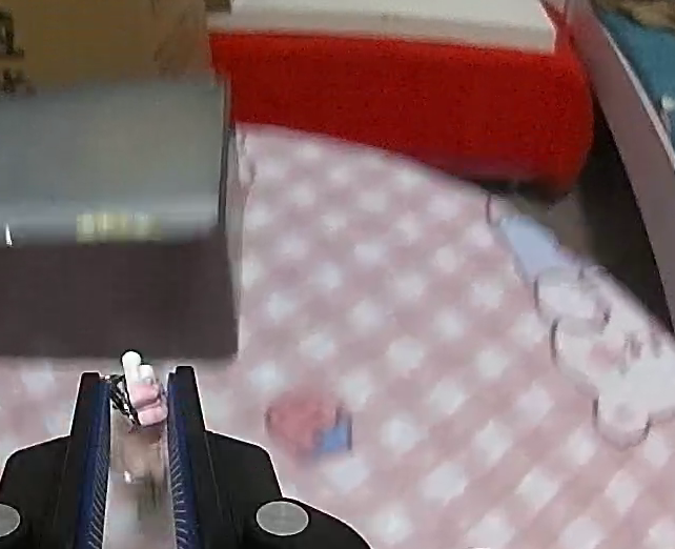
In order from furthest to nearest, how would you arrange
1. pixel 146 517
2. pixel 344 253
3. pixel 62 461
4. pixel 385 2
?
pixel 385 2, pixel 344 253, pixel 146 517, pixel 62 461

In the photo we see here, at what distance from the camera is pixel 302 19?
1195mm

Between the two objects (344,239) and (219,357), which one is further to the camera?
(344,239)

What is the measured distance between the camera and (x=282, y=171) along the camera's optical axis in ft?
1.06

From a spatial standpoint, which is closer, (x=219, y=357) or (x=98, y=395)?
(x=98, y=395)

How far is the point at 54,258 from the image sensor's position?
0.639 ft

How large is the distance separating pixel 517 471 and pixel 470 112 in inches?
44.23

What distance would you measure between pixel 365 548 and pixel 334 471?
0.468 feet

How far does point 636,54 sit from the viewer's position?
42.44 inches

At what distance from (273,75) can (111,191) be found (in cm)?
98.8

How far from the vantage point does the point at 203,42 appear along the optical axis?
109.6 centimetres

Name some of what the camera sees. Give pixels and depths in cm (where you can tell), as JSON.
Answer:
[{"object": "small pink charm", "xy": [144, 388]}, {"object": "table", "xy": [408, 383], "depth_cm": 24.3}]

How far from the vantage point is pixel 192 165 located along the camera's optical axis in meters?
0.29

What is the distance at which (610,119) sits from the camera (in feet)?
3.86

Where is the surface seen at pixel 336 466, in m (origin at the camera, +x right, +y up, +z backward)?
(0.002, -0.065, -0.219)

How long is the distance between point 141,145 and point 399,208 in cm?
12.3

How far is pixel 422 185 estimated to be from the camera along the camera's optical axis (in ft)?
1.05

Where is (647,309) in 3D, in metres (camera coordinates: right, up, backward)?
(0.645, -0.076, -1.225)
